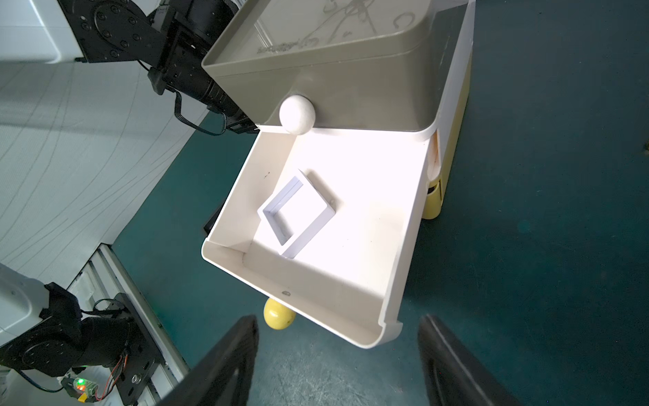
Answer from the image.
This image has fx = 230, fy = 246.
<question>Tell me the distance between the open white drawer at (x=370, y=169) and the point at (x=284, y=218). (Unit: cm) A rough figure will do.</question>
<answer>11 cm</answer>
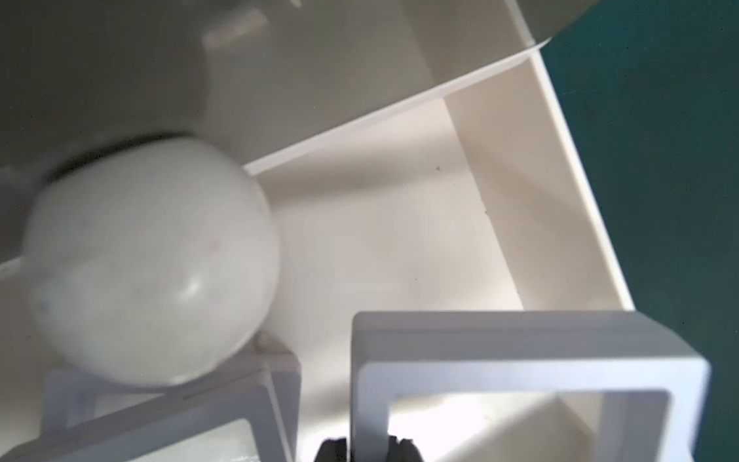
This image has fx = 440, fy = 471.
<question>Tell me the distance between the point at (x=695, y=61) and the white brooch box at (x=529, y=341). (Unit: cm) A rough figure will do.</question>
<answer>29 cm</answer>
